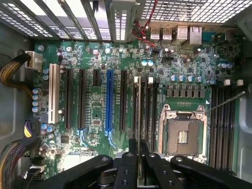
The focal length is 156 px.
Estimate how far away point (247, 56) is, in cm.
23.2
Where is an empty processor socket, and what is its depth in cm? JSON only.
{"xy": [183, 134], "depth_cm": 24.2}
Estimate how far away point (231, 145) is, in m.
0.244
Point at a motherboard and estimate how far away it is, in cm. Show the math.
Location: (117, 58)
Endpoints: (32, 109), (211, 100)
Size in pixels = √((211 - 32)² + (109 - 100)²) = 179 px
Real size ≈ 27.4 cm
Depth = focal length · real size / size in pixels = 156 · 27.4 / 179 = 23.9 cm
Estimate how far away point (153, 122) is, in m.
0.239
